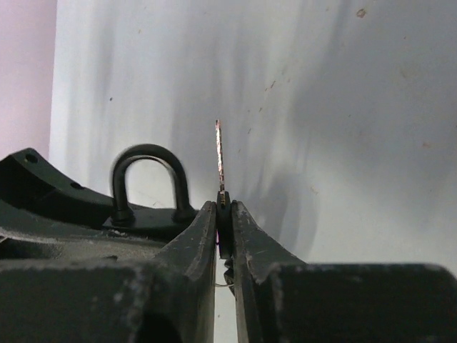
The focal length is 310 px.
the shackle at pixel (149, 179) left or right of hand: left
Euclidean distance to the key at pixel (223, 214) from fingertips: 0.7 inches
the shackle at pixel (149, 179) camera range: 11.2 inches
